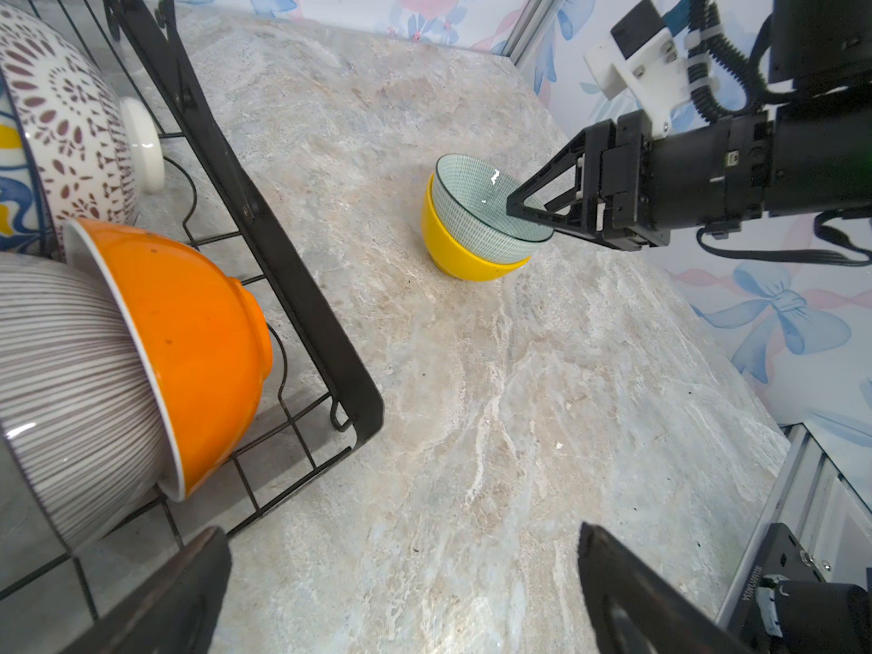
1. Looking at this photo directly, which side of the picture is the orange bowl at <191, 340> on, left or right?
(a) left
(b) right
a
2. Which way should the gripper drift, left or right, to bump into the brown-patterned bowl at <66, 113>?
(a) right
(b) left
b
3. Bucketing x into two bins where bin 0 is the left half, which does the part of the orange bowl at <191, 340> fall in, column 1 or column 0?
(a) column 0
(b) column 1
a
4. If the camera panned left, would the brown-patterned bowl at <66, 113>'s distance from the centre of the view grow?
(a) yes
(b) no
b
